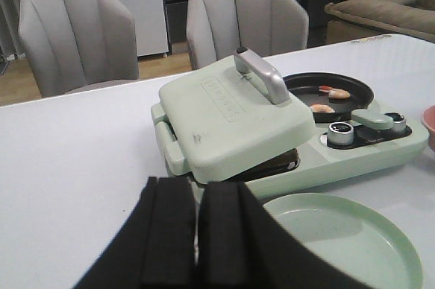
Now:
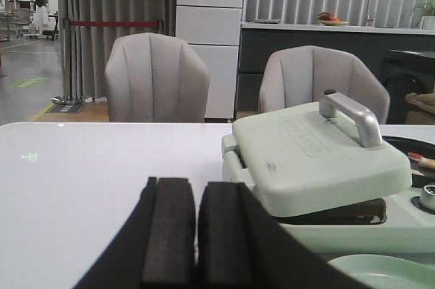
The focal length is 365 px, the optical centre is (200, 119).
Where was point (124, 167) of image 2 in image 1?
[61, 150]
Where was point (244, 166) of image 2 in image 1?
[174, 138]
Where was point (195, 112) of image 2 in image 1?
[127, 59]
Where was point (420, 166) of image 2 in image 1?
[329, 98]
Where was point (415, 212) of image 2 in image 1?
[323, 150]
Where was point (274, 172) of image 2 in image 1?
[200, 143]
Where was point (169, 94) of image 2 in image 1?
[96, 46]
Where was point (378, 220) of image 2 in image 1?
[293, 165]
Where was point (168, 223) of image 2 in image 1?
on the gripper
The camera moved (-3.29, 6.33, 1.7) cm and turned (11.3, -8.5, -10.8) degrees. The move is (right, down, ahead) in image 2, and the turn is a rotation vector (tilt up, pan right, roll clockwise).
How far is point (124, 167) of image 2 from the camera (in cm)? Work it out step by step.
Same point in image 1: (61, 150)
Lens distortion: small
Corrected for the turn = (61, 150) rotated by (-11.3, 8.5, 10.8) degrees = (107, 200)
Shift in y = 200 - 167 = 33 px
Pixels from centre = 200 - 119 = 81 px
Depth = (focal length × move down - pixels from centre × move ahead) / shift = (365 × 6.33 - 81 × 1.7) / 33 = (2310.45 - 137.7) / 33 = 2172.75 / 33 = 65.8 cm
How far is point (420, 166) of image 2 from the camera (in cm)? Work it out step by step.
Same point in image 1: (329, 98)
Lens distortion: small
Corrected for the turn = (329, 98) rotated by (-11.3, 8.5, 10.8) degrees = (391, 203)
Shift in y = 203 - 166 = 37 px
Pixels from centre = 203 - 119 = 84 px
Depth = (focal length × move down - pixels from centre × move ahead) / shift = (365 × 6.33 - 84 × 1.7) / 37 = (2310.45 - 142.8) / 37 = 2167.65 / 37 = 58.6 cm
